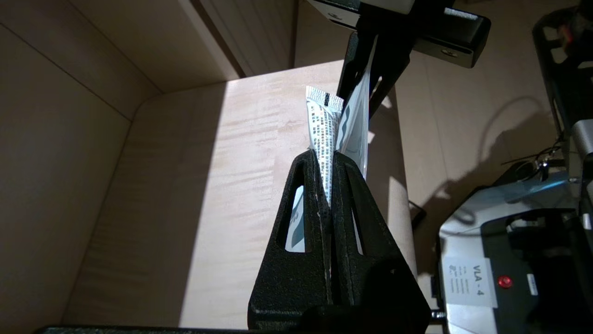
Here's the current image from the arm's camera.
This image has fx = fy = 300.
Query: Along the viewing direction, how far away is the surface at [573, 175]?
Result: roughly 429 millimetres
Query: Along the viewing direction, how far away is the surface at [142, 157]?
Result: roughly 388 millimetres
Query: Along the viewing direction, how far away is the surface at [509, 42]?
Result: roughly 1122 millimetres
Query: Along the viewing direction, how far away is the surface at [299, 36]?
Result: roughly 1505 millimetres
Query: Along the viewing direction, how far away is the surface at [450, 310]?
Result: roughly 636 millimetres
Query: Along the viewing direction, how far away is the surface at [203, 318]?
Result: roughly 274 millimetres
